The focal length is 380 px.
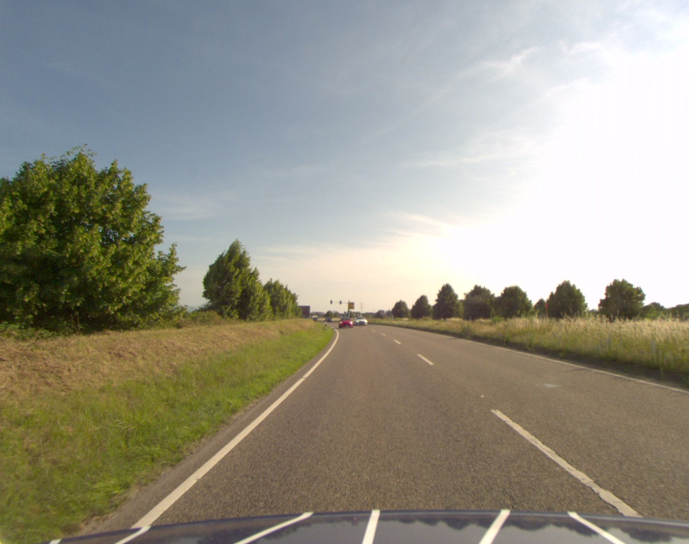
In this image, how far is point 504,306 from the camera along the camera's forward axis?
61969 mm

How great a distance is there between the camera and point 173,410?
628cm

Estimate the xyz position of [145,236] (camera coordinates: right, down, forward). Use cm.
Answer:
(-562, -93, 1175)

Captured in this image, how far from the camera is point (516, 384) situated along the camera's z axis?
824cm

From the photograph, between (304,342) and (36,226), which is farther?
(304,342)

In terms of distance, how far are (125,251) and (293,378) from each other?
19.1ft

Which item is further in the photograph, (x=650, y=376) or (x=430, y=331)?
(x=430, y=331)

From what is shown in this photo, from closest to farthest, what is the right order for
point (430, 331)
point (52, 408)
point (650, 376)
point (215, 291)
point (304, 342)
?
point (52, 408) → point (650, 376) → point (304, 342) → point (215, 291) → point (430, 331)

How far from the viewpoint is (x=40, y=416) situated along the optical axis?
4626 millimetres

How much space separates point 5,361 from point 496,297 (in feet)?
222

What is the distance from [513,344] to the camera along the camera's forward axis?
15711mm

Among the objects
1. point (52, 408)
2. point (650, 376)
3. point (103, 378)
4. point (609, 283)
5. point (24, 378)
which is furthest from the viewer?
point (609, 283)

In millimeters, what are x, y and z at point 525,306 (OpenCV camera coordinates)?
(31205, 5914, 62814)

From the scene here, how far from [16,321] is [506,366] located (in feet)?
40.8

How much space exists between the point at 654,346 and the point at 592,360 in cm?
150

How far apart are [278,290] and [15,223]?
103 ft

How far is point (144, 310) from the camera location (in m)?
11.1

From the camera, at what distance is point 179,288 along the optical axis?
1359cm

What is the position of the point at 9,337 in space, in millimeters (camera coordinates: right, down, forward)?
(-6850, 1415, 8408)

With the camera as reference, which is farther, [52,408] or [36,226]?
[36,226]

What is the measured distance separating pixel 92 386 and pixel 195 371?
110 inches

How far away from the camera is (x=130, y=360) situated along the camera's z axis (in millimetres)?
7335

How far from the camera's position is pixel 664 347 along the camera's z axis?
26.9 ft
